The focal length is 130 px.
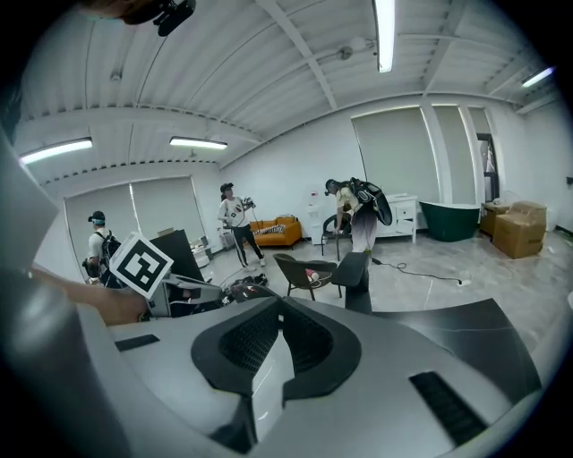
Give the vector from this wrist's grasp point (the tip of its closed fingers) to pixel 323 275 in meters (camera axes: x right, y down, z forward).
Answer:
(0.357, 0.341, 1.004)

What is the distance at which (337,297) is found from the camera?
1.30m

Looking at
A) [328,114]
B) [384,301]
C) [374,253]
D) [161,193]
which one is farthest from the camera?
[161,193]

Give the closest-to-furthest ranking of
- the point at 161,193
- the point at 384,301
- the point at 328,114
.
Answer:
the point at 384,301 → the point at 328,114 → the point at 161,193

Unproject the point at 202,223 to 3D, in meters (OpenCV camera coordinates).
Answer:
(-2.407, -0.192, 3.710)

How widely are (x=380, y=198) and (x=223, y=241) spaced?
13.300ft

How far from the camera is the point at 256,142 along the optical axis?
2.99 metres

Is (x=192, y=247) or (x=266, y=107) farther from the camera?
(x=192, y=247)

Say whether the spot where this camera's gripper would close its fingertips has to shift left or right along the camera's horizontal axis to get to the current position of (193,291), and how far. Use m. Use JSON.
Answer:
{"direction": "left", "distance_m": 0.138}

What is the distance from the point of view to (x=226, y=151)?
3.42 metres

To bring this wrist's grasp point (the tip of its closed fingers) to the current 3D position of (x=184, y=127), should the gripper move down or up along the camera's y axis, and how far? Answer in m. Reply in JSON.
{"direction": "up", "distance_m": 1.724}

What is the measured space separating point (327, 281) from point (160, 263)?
1.10 metres

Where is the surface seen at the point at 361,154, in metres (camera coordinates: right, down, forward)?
(1.580, -1.526, 2.311)

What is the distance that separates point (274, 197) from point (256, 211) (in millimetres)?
745

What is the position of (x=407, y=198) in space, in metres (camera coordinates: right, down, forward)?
(2.035, -0.514, 1.720)

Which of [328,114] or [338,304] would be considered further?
[328,114]

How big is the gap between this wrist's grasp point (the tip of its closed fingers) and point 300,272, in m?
0.93

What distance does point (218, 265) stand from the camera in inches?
116.44

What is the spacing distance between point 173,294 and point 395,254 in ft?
8.04

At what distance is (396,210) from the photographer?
6.116 ft

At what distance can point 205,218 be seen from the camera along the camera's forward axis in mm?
3767

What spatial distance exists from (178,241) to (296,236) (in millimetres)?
2491

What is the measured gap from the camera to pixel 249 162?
3.51 metres

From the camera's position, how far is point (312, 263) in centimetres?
95.5

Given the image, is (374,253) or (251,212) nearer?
(374,253)

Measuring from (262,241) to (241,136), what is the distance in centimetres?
245.0

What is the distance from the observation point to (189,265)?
1.12 m
